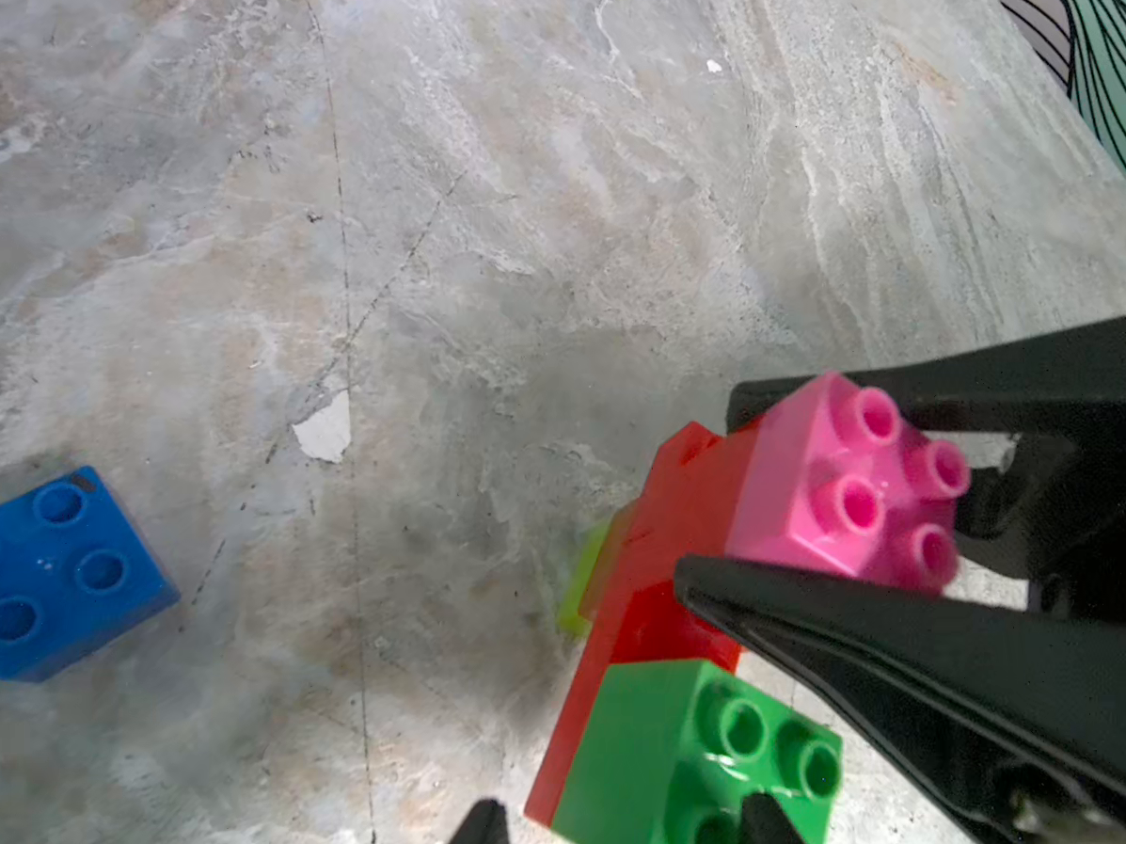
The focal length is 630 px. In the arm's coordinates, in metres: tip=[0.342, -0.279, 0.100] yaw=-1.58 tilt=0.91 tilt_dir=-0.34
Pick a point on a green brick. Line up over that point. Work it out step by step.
Green brick: pixel (688, 762)
Going straight down, the gripper lands at: (604, 808)
Offset right in the image ≈ 0.009 m
Offset up in the image ≈ 0.007 m
Image right, in the arm's axes = (cos(yaw), sin(yaw)) = (cos(-1.58), sin(-1.58)) = (-0.009, -1.000)
Image up, in the arm's axes = (-sin(yaw), cos(yaw)) = (1.000, -0.009)
Move = offset right × image right + offset up × image up = 0.009 × (-0.009, -1.000) + 0.007 × (1.000, -0.009) = (0.007, -0.009) m
New position = tip + move = (0.342, -0.279) + (0.007, -0.009) = (0.349, -0.288) m
Distance to move = √(0.007² + (-0.009)²) = 0.011 m
Lined up already (within 0.02 m)? 0.011 < 0.02, so yes
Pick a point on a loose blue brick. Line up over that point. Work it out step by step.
Loose blue brick: pixel (43, 569)
Going straight down, the gripper lands at: (604, 808)
Offset right in the image ≈ -0.104 m
Offset up in the image ≈ 0.041 m
Image right, in the arm's axes = (cos(yaw), sin(yaw)) = (cos(-1.58), sin(-1.58)) = (-0.009, -1.000)
Image up, in the arm's axes = (-sin(yaw), cos(yaw)) = (1.000, -0.009)
Move = offset right × image right + offset up × image up = -0.104 × (-0.009, -1.000) + 0.041 × (1.000, -0.009) = (0.042, 0.104) m
New position = tip + move = (0.342, -0.279) + (0.042, 0.104) = (0.384, -0.175) m
Distance to move = √(0.042² + 0.104²) = 0.112 m
Lined up already (within 0.02 m)? 0.112 ≥ 0.02, so no
